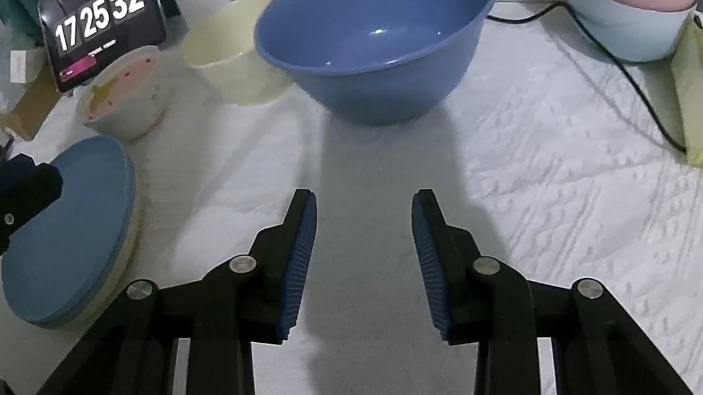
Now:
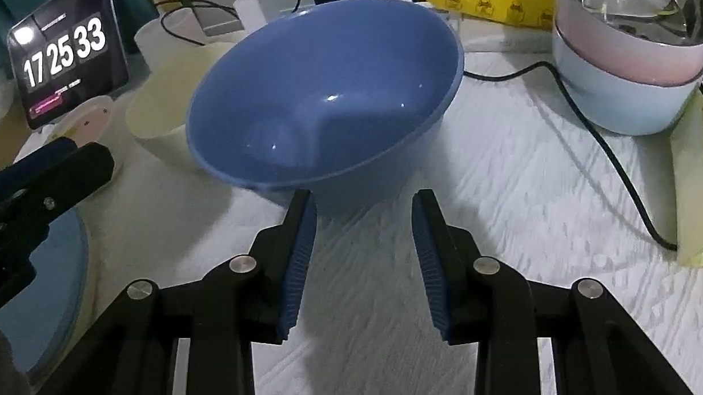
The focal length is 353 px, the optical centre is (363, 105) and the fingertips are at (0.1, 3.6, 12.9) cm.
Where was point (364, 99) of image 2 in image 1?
[405, 32]
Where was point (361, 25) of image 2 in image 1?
out of view
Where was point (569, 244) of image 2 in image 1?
[593, 145]
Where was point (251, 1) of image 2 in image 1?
out of view
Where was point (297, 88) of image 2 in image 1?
[345, 25]
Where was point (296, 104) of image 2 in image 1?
[344, 40]
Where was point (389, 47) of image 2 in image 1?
out of view
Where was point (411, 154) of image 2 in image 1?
[452, 68]
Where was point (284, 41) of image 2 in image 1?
out of view
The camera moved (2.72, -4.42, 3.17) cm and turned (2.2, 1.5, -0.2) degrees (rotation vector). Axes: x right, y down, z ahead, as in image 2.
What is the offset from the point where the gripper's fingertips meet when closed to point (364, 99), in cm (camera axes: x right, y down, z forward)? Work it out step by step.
In image 1: (405, 32)
Lens distortion: small
Corrected for the turn = (405, 32) rotated by (-2.2, -1.5, 0.2) degrees = (396, 46)
Parallax in y = 46 - 99 = -53 px
Pixels from centre = 46 - 105 = -59 px
Depth = (focal length * move down - pixels from centre * move ahead) / parallax = (353 * (-4.42) - (-59) * 3.17) / (-53) = (-1560.26 - (-187.03)) / (-53) = -1373.23 / (-53) = 25.9 cm
Right of the camera = (x - centre x) * depth / focal length = (364 - 363) * 25.9 / 353 = 0.1 cm
Down from the camera = (y - centre y) * depth / focal length = (99 - 105) * 25.9 / 353 = -0.4 cm
Offset = (right, down, depth) - fingertips = (0.1, -0.4, 25.9) - (0.1, 3.6, 12.9) = (0.0, -4.0, 13.0) cm
Would the fingertips close on that exact spot? no
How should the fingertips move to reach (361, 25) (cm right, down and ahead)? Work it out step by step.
In image 1: out of view, so can't triangulate
Depth ≈ 24.7 cm
Right of the camera = (x - centre x) * depth / focal length = (361 - 363) * 24.7 / 353 = -0.1 cm
Down from the camera = (y - centre y) * depth / focal length = (25 - 105) * 24.7 / 353 = -5.6 cm
Offset = (right, down, depth) - fingertips = (-0.1, -5.6, 24.7) - (0.1, 3.6, 12.9) = (-0.2, -9.2, 11.8) cm
Would the fingertips close on that exact spot? no
